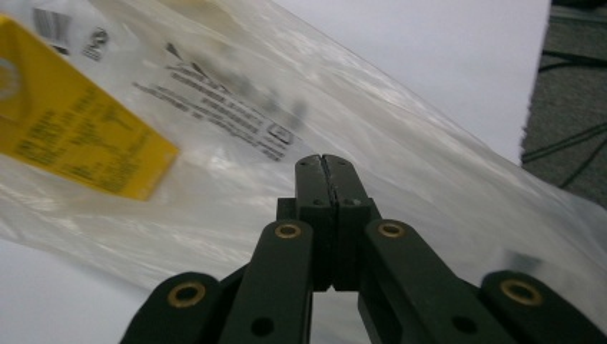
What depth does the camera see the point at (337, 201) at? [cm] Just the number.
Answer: 8.3
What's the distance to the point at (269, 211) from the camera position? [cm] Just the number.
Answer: 17.4
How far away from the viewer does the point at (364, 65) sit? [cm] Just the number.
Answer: 19.4
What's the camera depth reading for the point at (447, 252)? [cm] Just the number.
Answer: 15.5
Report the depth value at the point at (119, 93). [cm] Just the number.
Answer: 20.5
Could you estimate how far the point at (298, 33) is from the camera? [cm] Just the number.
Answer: 20.7
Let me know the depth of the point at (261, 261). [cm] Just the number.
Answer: 6.2
